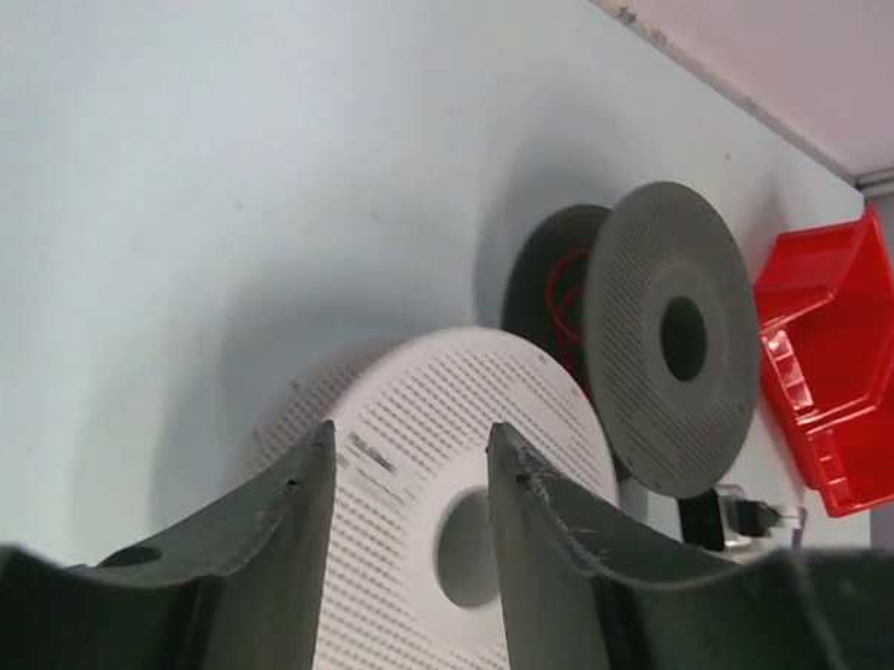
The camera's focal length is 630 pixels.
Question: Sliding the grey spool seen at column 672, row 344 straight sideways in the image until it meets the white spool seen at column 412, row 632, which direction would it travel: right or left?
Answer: left

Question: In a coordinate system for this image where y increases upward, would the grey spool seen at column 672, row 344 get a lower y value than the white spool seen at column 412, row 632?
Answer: no

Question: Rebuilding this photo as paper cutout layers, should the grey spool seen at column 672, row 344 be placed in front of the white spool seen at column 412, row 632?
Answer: no

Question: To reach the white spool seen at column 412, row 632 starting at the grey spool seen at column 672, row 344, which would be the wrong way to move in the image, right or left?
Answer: right

